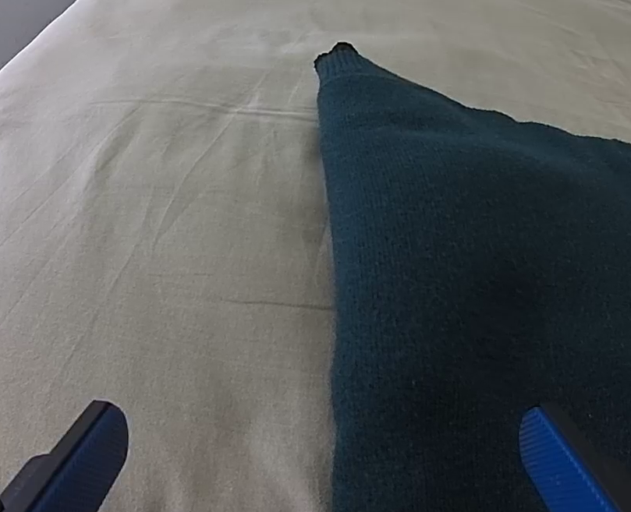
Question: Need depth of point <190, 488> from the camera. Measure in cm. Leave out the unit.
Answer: 14.4

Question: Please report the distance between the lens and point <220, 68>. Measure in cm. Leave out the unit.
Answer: 32.6

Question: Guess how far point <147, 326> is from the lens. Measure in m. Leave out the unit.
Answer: 0.186

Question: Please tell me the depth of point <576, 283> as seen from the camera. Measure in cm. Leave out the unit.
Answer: 16.7

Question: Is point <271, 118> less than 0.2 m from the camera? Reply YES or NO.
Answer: NO

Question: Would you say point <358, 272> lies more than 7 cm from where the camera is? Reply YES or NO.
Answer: YES

